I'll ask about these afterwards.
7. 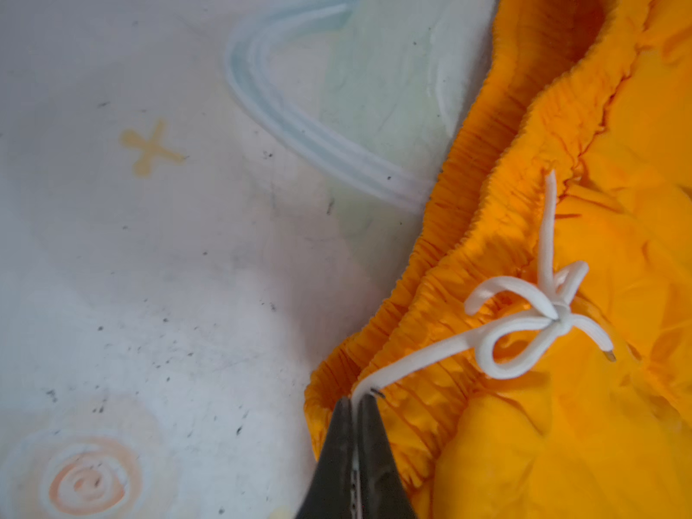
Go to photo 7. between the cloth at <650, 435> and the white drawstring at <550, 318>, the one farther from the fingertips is the cloth.
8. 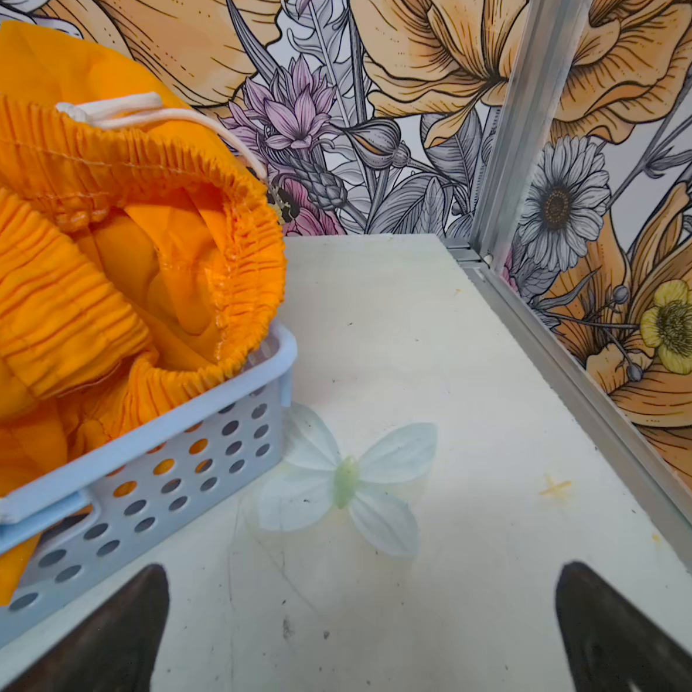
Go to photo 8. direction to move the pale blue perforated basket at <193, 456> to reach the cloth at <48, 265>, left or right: left
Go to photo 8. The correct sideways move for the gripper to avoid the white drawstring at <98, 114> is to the right.
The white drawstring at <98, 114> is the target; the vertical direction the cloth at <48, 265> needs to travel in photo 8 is up.
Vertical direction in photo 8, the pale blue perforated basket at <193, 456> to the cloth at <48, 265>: up.
